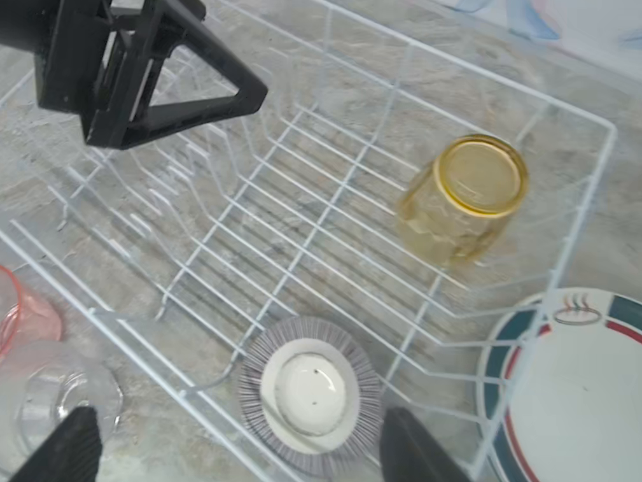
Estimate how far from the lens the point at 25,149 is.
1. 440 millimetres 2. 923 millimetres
1.
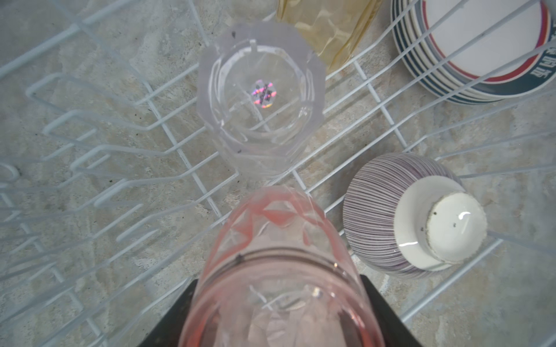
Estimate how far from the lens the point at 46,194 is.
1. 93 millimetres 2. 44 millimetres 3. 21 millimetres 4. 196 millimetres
4.
